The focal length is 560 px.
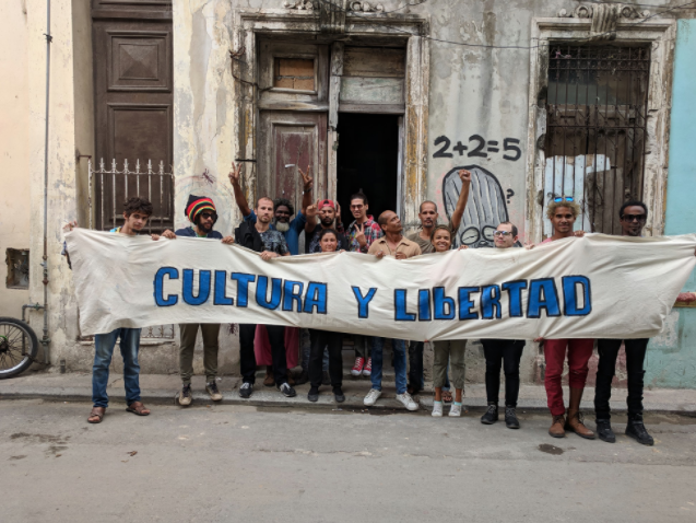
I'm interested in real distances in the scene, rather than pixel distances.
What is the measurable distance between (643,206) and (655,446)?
2.06m

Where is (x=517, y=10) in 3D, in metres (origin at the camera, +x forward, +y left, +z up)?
(6.59, -2.00, 2.96)

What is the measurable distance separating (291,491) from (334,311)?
2.01 m

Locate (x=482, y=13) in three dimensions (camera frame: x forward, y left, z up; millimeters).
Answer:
(6596, -1589, 2925)

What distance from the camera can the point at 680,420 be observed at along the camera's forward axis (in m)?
5.53

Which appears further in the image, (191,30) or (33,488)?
(191,30)

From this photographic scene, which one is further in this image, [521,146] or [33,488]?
[521,146]

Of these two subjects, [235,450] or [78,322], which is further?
[78,322]

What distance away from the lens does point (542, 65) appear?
6.61 meters

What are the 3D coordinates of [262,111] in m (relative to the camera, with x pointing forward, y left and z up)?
(7.00, 1.07, 1.88)

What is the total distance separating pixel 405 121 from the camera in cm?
675

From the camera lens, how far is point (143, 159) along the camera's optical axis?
7.30 m

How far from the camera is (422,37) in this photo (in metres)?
6.62

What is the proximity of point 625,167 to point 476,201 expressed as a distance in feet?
6.40

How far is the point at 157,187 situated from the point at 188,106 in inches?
48.4

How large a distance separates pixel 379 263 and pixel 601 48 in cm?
409

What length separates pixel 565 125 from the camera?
6.84 metres

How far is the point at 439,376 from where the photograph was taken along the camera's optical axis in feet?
17.5

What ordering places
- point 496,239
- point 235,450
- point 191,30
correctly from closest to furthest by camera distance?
point 235,450
point 496,239
point 191,30

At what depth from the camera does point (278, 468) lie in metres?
4.03

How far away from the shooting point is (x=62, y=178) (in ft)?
21.8

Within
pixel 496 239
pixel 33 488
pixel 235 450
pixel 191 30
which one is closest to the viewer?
pixel 33 488

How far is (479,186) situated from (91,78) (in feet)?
16.7
